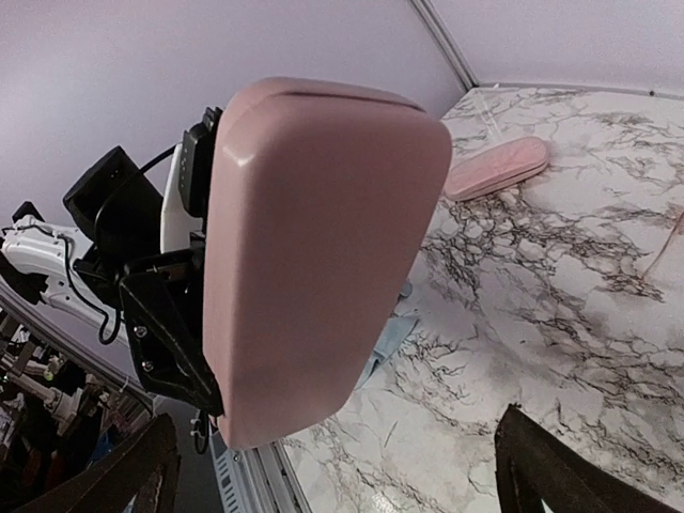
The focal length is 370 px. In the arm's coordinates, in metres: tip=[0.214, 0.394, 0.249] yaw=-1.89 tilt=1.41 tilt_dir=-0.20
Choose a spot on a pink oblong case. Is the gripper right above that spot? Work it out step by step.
Pink oblong case: pixel (507, 165)
Going straight down, the gripper lands: below the image
Gap right in the image ≈ 0.140 m
Gap up in the image ≈ 0.377 m
Image right, in the arm's axes = (cos(yaw), sin(yaw)) = (cos(-1.89), sin(-1.89)) = (-0.314, -0.949)
Image up, in the arm's axes = (-sin(yaw), cos(yaw)) = (0.949, -0.314)
Move = gap right × image right + gap up × image up = 0.140 × (-0.314, -0.949) + 0.377 × (0.949, -0.314) = (0.314, -0.251) m
New position = tip + move = (0.214, 0.394) + (0.314, -0.251) = (0.528, 0.143) m
Length of the move = √(0.314² + (-0.251)²) = 0.402 m
Lined up (within 0.02 m)? 0.402 ≥ 0.02, so no
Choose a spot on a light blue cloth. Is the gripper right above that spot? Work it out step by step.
Light blue cloth: pixel (398, 328)
Going straight down, the gripper lands: below the image
Gap right in the image ≈ -0.076 m
Gap up in the image ≈ 0.245 m
Image right, in the arm's axes = (cos(yaw), sin(yaw)) = (cos(-1.89), sin(-1.89)) = (-0.314, -0.949)
Image up, in the arm's axes = (-sin(yaw), cos(yaw)) = (0.949, -0.314)
Move = gap right × image right + gap up × image up = -0.076 × (-0.314, -0.949) + 0.245 × (0.949, -0.314) = (0.256, -0.005) m
New position = tip + move = (0.214, 0.394) + (0.256, -0.005) = (0.470, 0.389) m
Length of the move = √(0.256² + (-0.005)²) = 0.256 m
Lined up (within 0.02 m)? 0.256 ≥ 0.02, so no
